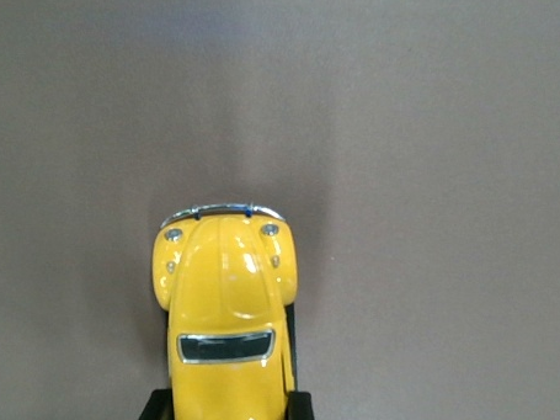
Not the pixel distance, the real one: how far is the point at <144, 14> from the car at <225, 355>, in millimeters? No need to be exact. about 113 mm
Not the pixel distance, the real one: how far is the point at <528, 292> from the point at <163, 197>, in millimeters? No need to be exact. about 142 mm
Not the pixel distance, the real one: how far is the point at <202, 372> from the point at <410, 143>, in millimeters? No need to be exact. about 106 mm
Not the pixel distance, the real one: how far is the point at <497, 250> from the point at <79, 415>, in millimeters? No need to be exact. about 168 mm
